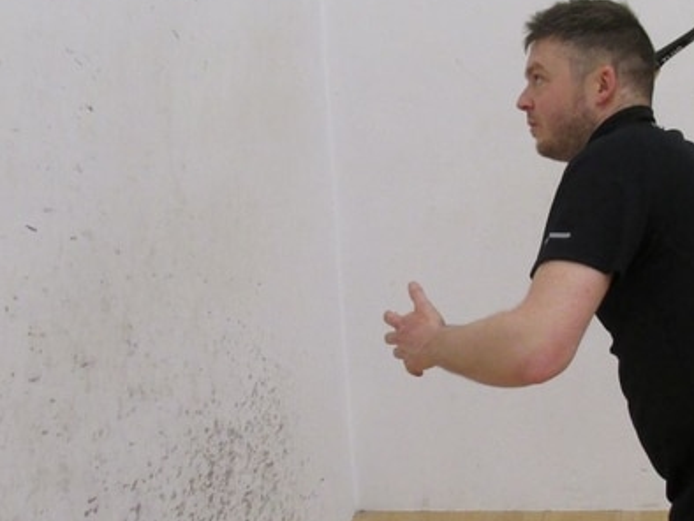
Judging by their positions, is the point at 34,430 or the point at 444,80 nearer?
the point at 34,430

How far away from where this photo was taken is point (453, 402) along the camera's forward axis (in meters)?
2.99

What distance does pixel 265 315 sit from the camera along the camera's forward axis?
2.28 metres

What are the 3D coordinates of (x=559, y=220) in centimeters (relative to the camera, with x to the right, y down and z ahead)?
(22, -4, 123)

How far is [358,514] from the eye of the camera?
3.03 meters

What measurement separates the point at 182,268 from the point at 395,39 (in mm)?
1230

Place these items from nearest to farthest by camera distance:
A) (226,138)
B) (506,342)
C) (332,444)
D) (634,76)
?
(506,342) → (634,76) → (226,138) → (332,444)

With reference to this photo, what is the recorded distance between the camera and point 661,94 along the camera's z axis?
9.07ft

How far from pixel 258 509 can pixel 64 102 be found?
3.25 ft

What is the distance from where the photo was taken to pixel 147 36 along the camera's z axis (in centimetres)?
172

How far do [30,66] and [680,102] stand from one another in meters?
1.82

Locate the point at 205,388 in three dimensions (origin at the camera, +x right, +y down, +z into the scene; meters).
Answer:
(-0.22, 0.20, 1.92)

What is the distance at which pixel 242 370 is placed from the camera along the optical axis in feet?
6.97

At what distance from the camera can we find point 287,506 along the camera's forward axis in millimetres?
2392

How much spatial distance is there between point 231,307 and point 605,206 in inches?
38.8

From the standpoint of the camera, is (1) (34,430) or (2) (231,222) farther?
(2) (231,222)

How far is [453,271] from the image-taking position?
9.63 ft

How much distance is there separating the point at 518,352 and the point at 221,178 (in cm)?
98

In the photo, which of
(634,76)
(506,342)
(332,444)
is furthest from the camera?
(332,444)

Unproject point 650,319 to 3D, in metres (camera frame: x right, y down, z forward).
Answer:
(0.33, 0.06, 1.29)

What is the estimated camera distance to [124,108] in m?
1.63

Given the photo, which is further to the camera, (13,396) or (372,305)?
(372,305)

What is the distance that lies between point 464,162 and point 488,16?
0.36m
